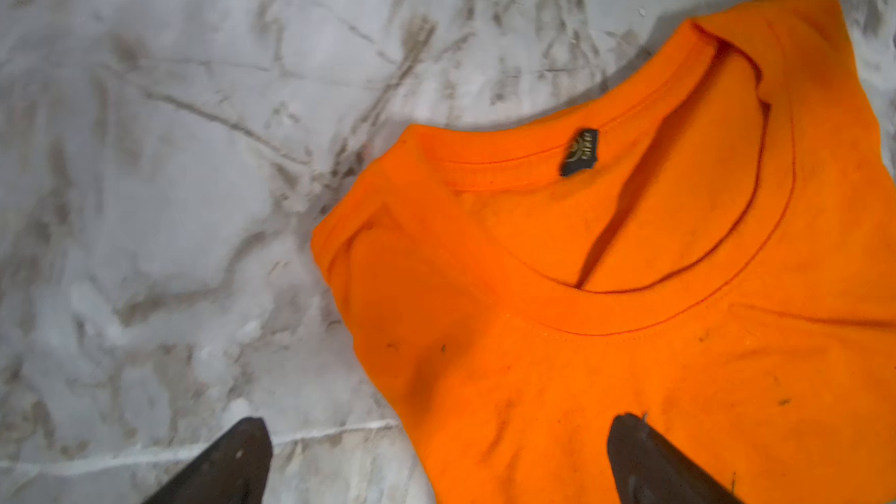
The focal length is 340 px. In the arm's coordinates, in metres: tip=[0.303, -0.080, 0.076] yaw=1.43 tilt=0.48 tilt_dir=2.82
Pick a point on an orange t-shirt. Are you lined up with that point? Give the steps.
Orange t-shirt: pixel (689, 284)
Where the gripper would land: (432, 361)
Gap right in the picture ~ 0.116 m
Gap up in the picture ~ 0.029 m
Picture right, in the arm's axes = (cos(yaw), sin(yaw)) = (cos(1.43), sin(1.43)) = (0.140, 0.990)
Picture up, in the arm's axes = (-sin(yaw), cos(yaw)) = (-0.990, 0.140)
Move = gap right * picture right + gap up * picture up = 0.116 * (0.140, 0.990) + 0.029 * (-0.990, 0.140) = (-0.012, 0.119) m
New position = tip + move = (0.303, -0.080) + (-0.012, 0.119) = (0.291, 0.039) m
Length of the move = sqrt((-0.012)**2 + 0.119**2) = 0.120 m
Lined up (within 0.02 m)? 0.120 >= 0.02, so no
